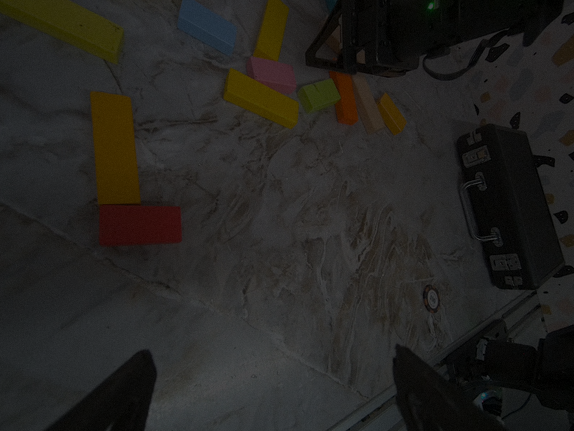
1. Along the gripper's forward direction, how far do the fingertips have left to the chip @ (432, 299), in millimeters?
231
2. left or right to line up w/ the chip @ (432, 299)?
right
